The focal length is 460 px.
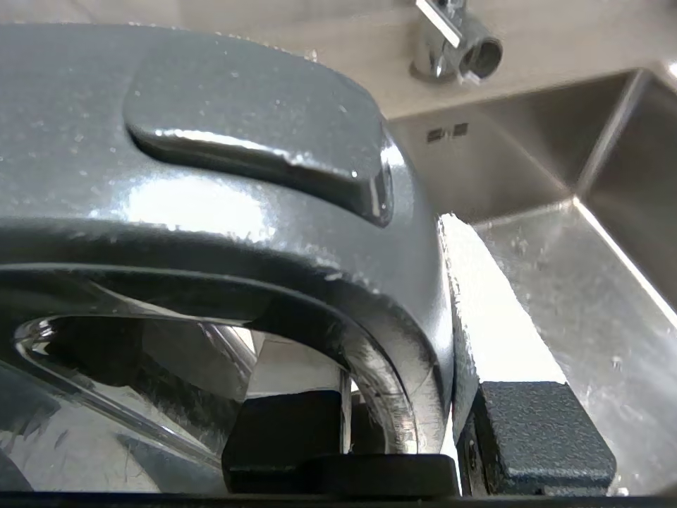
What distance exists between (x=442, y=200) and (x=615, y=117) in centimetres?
23.1

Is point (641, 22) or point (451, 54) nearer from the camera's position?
point (451, 54)

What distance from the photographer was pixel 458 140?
509 mm

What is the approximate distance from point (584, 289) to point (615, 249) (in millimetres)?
82

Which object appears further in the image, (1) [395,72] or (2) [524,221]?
(2) [524,221]

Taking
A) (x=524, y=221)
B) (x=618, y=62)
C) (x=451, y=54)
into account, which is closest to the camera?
(x=451, y=54)

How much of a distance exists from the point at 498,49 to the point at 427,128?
0.336ft

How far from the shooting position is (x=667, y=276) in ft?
1.79

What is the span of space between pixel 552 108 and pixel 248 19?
1.125 feet

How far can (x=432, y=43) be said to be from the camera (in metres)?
0.42

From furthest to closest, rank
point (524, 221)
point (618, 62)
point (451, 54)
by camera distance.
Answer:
point (524, 221) → point (618, 62) → point (451, 54)

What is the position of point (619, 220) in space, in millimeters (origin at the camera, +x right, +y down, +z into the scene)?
(373, -44, 595)

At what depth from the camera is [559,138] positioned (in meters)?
0.56

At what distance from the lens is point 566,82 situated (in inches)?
19.43

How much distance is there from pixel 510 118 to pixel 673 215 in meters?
0.22

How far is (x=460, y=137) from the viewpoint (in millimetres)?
507

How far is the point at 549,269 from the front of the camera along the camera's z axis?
0.59 metres

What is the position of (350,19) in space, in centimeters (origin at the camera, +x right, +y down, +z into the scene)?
(1.3, -24.3, 47.7)

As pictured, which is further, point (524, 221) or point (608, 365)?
point (524, 221)

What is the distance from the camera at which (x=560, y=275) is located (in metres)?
0.59

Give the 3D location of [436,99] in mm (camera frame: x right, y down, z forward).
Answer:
(102, -160, 475)

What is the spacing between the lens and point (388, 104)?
1.543 ft

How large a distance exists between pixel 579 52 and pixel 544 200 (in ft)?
0.66
